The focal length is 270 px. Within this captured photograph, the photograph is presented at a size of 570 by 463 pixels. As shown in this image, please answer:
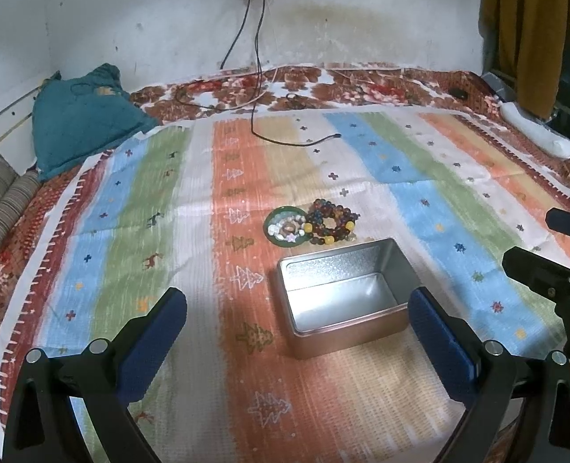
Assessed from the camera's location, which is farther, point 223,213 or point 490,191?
point 490,191

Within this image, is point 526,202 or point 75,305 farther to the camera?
point 526,202

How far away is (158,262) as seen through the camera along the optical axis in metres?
0.37

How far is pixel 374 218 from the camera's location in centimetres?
42.5

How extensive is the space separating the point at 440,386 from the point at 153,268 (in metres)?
0.39

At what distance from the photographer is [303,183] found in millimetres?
495

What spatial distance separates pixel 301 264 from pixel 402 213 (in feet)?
0.76

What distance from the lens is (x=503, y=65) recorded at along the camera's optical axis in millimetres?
816

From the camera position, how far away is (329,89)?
0.87 m

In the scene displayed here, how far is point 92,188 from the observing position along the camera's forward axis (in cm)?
51.6

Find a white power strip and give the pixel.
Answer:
(537, 131)

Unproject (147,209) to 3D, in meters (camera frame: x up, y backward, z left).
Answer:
(0.036, -0.448, 0.250)

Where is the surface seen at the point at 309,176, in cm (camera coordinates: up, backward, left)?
(10.5, -51.1, -4.6)

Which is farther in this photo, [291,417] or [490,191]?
[490,191]

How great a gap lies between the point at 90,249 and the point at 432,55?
1.45 metres

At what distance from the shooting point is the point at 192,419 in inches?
8.24

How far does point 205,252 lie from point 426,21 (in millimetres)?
1300

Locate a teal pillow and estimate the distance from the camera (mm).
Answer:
(80,118), 614 mm

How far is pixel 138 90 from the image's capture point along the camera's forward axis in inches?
34.95
